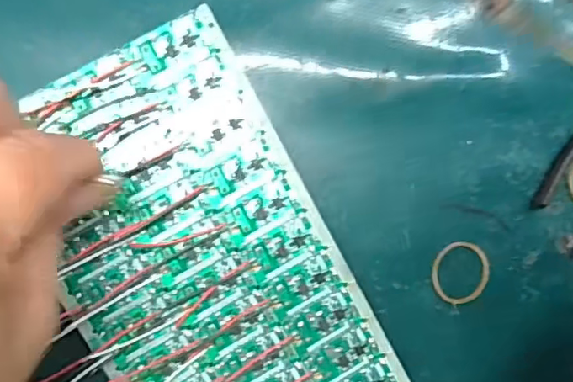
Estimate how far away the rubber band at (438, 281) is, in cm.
26.9
